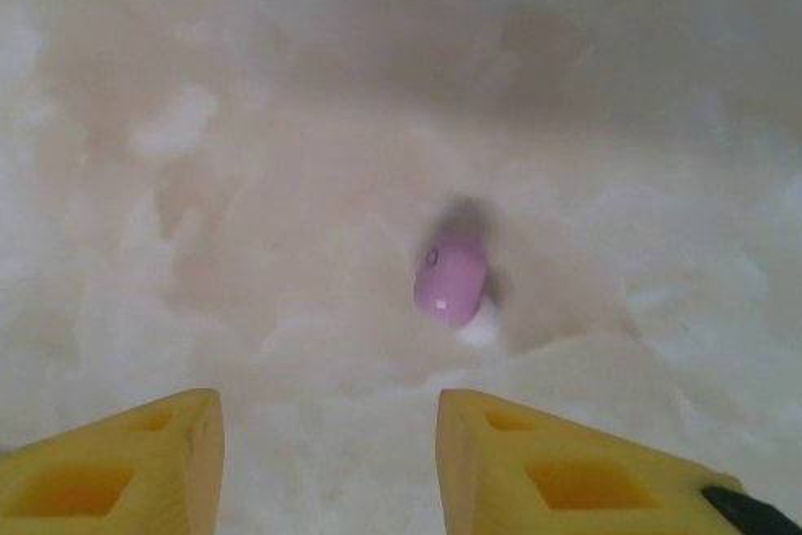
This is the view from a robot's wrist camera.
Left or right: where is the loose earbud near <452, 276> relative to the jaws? right
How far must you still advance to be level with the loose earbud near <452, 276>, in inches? ~2.2 inches
